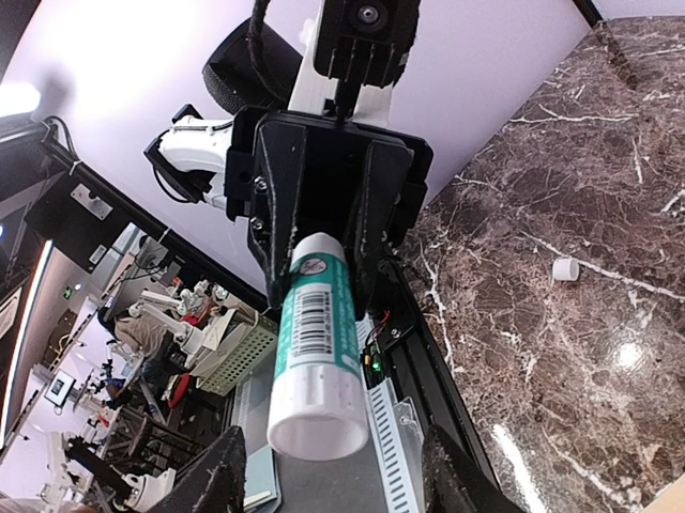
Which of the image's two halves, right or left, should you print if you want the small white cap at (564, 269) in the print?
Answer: right
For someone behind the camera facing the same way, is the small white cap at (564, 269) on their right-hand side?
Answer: yes
